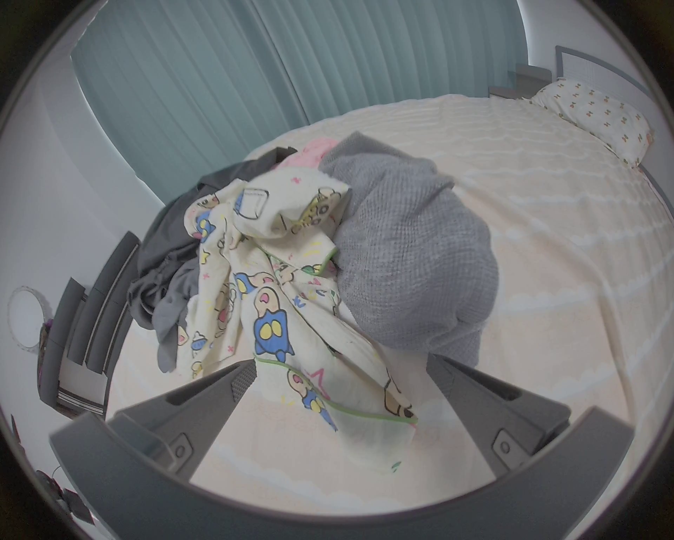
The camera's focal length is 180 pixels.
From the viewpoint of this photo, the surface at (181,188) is 1324 mm away.
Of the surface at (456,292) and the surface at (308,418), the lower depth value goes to the surface at (456,292).
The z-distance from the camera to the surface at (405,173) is 108 mm.
